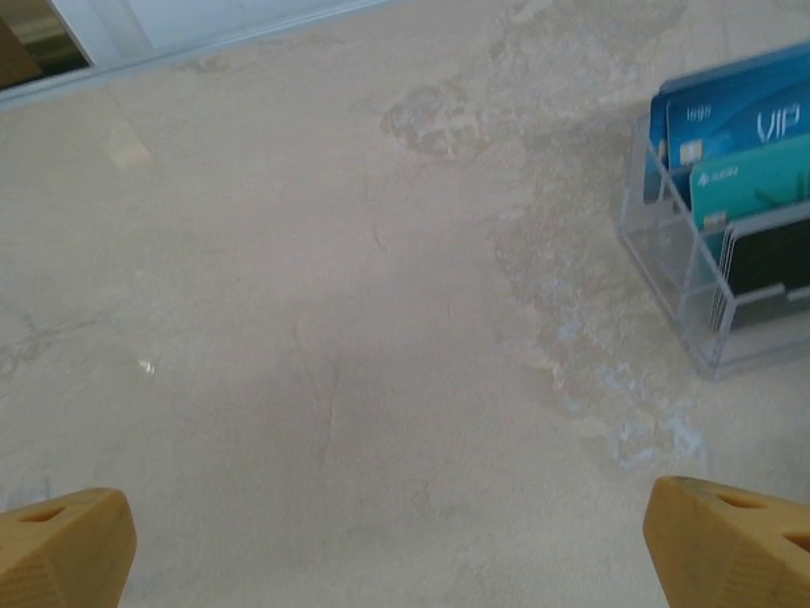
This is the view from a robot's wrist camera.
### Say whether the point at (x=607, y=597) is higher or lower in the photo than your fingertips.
lower

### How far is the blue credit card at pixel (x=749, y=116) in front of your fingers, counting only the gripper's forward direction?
around 192 mm

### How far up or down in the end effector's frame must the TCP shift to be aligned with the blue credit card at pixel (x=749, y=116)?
up by 50 mm

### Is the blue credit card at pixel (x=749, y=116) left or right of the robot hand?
right

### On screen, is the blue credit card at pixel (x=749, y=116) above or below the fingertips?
above

